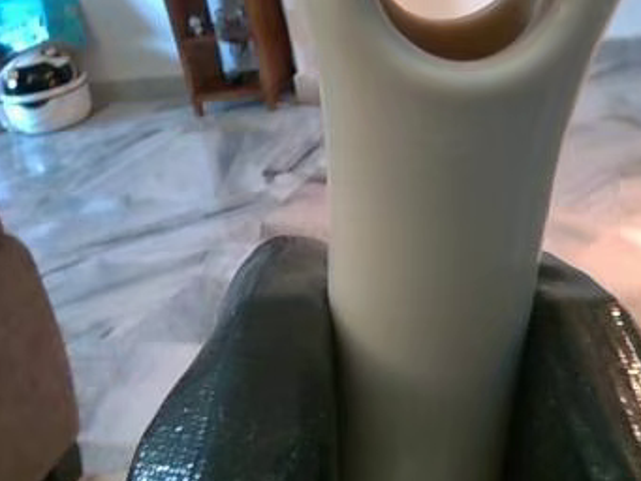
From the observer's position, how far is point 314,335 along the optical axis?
73mm

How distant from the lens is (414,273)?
0.07 m

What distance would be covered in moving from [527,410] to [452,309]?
0.01 m

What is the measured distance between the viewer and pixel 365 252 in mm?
69

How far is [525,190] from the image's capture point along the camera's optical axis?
6.6 cm

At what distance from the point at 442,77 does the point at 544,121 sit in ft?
0.04

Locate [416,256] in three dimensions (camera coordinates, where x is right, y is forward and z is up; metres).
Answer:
(0.008, 0.067, -0.001)

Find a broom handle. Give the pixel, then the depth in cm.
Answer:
[455,147], 6.2 cm

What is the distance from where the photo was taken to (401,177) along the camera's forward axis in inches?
2.53

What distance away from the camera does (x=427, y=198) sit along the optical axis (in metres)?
0.06

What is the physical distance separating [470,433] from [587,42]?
1.56 inches

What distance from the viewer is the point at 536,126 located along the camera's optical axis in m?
0.06

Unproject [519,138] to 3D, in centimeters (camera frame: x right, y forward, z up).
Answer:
(1.7, 6.3, 0.9)

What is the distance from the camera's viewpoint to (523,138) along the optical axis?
63 mm
